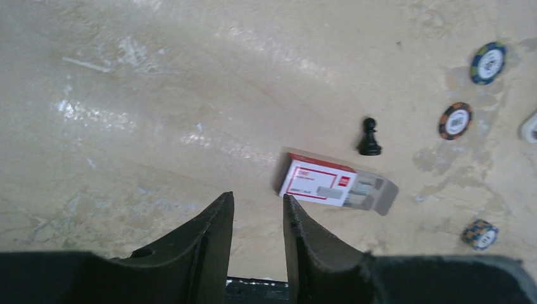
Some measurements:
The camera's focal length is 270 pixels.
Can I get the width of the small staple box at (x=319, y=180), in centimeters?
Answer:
roughly 3.8 cm
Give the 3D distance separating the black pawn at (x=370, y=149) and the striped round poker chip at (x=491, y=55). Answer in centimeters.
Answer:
roughly 15.1 cm
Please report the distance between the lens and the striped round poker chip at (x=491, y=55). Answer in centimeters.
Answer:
roughly 25.5 cm
